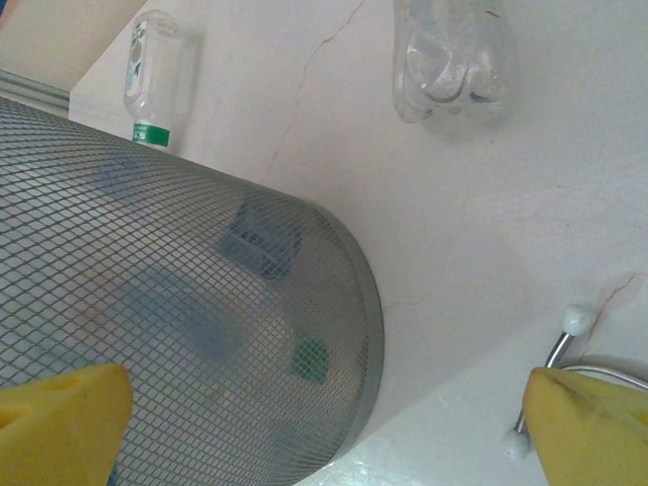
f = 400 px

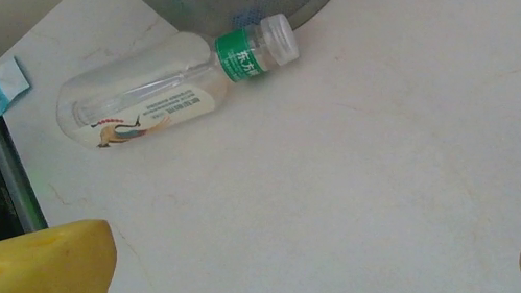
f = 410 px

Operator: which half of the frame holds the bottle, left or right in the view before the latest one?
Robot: left
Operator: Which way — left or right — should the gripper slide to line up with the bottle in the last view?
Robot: left
